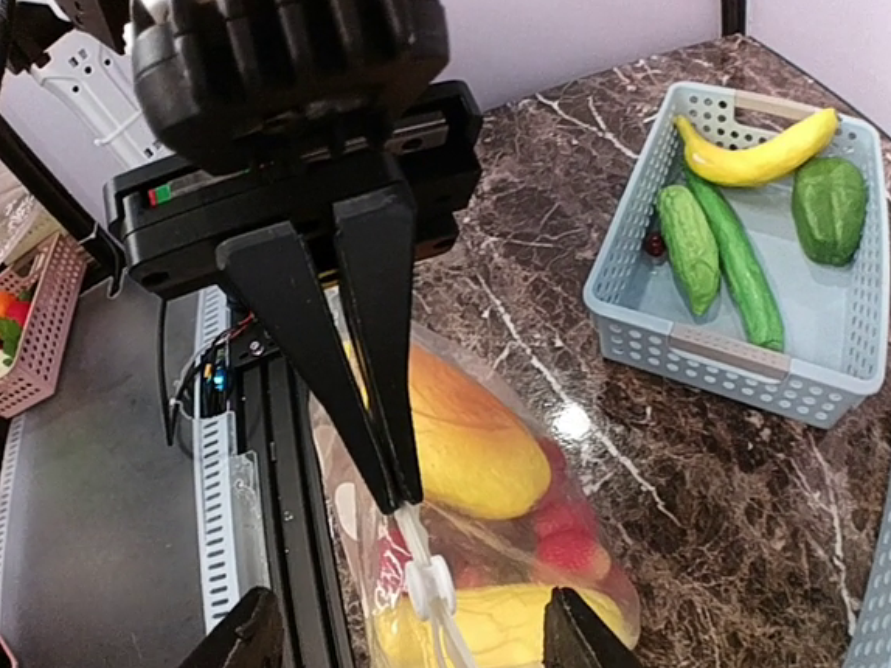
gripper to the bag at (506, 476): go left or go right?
right

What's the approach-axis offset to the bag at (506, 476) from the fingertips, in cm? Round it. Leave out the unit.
11

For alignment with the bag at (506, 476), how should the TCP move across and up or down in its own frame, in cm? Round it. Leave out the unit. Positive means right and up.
(4, -5)

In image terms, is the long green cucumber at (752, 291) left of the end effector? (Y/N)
N

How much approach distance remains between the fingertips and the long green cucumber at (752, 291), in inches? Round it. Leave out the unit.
11

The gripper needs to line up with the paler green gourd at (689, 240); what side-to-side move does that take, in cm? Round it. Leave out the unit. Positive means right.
22

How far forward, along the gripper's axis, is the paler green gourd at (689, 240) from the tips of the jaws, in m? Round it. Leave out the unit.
0.31

